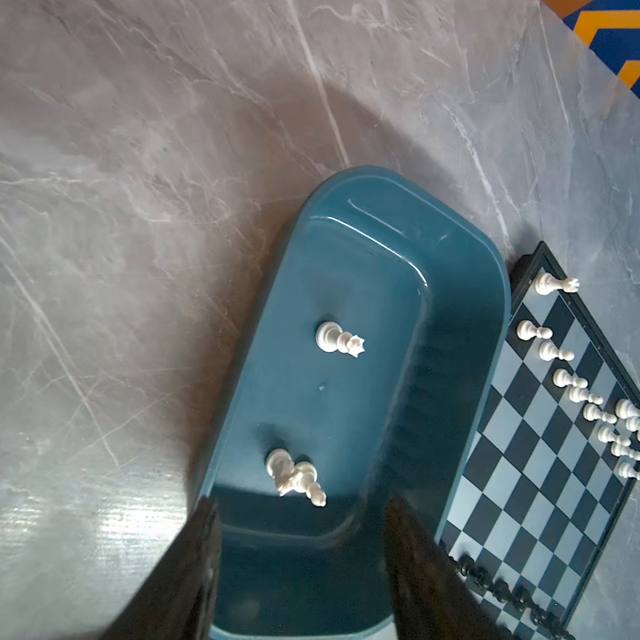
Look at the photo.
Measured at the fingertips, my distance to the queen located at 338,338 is 14.6 centimeters.
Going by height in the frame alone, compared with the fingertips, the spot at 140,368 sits higher.
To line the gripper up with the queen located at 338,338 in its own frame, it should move 2.5 centimeters right and 3.0 centimeters down.
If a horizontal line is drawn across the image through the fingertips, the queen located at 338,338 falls above it.
